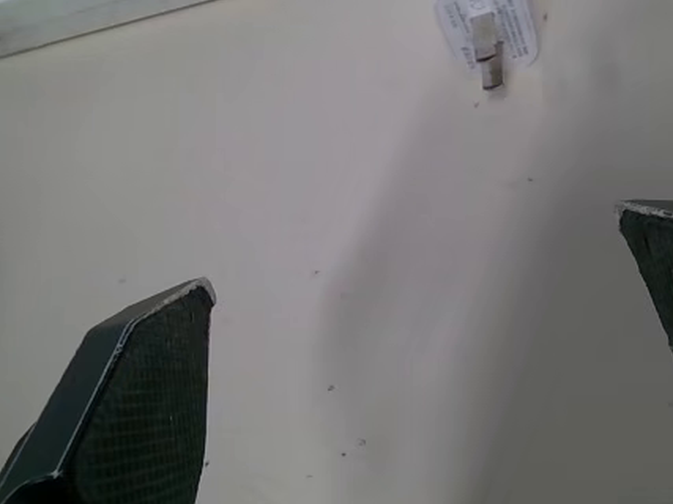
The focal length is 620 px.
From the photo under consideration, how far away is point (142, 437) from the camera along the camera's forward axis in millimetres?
74

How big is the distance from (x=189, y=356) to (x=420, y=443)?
79 millimetres

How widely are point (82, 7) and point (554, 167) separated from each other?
0.673ft

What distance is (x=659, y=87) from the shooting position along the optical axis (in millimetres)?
154

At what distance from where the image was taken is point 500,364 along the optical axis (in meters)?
0.149

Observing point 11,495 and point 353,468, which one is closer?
point 11,495

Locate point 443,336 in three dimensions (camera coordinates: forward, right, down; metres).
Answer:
(0.158, 0.027, 0.021)

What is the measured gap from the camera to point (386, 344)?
0.164m

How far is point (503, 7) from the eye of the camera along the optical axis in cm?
16.0

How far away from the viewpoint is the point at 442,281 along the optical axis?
0.537ft

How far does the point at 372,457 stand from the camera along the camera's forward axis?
155 mm

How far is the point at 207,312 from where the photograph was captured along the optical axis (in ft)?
0.333

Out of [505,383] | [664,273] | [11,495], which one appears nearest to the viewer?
[11,495]

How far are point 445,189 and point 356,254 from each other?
31mm

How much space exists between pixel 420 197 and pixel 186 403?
104 millimetres

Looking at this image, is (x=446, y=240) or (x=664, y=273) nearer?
(x=664, y=273)

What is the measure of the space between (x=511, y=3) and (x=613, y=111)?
3.9cm

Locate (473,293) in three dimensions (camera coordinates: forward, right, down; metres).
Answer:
(0.158, 0.035, 0.011)

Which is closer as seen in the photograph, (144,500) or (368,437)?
(144,500)

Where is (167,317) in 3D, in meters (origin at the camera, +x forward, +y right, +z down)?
(0.087, -0.023, 0.009)

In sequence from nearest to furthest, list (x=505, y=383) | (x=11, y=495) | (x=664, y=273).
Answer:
(x=11, y=495)
(x=664, y=273)
(x=505, y=383)

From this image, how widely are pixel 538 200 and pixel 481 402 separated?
0.175 ft

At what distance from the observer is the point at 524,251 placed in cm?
15.6
